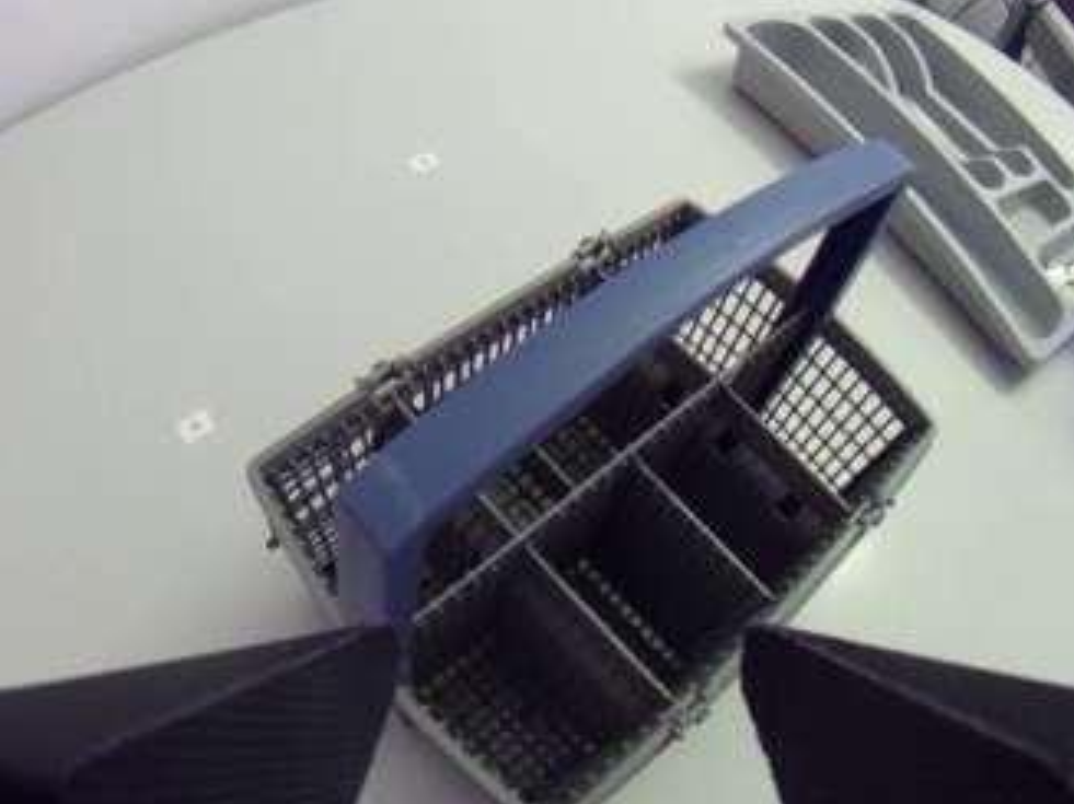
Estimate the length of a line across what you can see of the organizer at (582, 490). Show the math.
Real size ~ 15.1 cm
Edges: (533, 282), (788, 612)
Size in the image = sqrt((788 - 533)**2 + (612 - 282)**2) = 417 px
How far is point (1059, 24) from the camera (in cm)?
92.9
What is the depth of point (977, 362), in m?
0.464
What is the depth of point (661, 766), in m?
0.314
